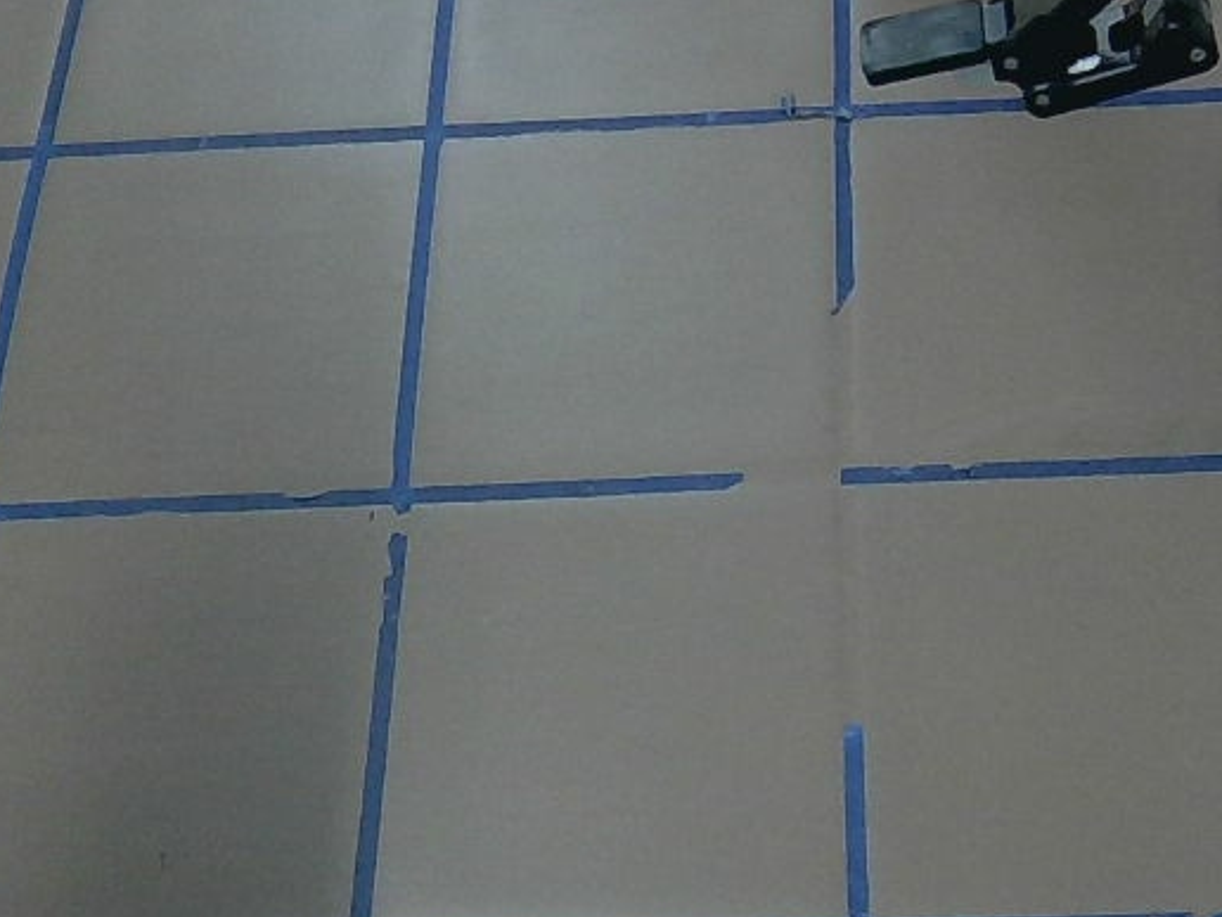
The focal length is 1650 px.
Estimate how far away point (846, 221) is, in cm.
94.9
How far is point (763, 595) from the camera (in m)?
0.86
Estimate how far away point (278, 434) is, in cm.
91.3
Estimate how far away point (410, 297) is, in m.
0.95
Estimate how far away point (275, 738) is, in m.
0.84
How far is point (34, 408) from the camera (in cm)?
93.4
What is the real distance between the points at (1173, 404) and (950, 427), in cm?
12.1
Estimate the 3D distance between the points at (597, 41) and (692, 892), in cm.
52.4
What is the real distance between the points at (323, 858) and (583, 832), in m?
0.13
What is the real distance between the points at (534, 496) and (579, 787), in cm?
16.4
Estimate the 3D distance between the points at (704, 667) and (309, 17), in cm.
50.6
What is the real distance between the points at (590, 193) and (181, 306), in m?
0.24
